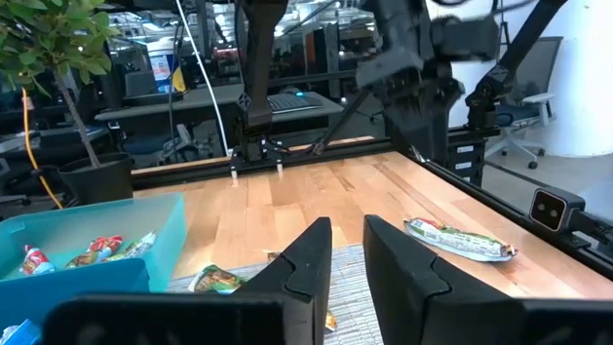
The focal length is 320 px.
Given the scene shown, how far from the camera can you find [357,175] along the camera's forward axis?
2.190 ft

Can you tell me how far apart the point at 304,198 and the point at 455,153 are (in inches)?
18.33

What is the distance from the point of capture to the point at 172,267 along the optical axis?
41.1 centimetres

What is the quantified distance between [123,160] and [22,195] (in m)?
3.659

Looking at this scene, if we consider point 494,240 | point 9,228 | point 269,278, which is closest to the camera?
point 269,278

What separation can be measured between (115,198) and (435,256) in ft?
2.162

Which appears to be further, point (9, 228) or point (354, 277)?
point (9, 228)

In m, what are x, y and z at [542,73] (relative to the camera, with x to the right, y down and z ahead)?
(1.923, -0.807, 2.537)

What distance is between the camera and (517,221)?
43.4cm

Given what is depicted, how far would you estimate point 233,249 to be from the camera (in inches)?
17.68

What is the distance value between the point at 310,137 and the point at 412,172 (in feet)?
1.532

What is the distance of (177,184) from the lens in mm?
734

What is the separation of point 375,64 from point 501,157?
304.5 centimetres

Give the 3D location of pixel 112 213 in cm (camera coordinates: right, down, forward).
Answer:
(-30.4, 6.5, 49.1)

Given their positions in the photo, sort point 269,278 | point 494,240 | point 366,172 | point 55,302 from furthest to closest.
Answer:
point 366,172 > point 494,240 > point 55,302 > point 269,278

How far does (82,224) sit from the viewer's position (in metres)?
0.486

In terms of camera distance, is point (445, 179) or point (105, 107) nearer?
point (445, 179)

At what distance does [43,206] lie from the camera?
2.992 metres

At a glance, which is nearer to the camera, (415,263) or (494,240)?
(415,263)

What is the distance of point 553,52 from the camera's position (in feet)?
8.140

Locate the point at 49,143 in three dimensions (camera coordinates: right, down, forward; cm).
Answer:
(-146.2, -16.3, 178.3)

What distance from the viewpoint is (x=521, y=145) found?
2.768 metres

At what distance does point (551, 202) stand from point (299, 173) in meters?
0.462
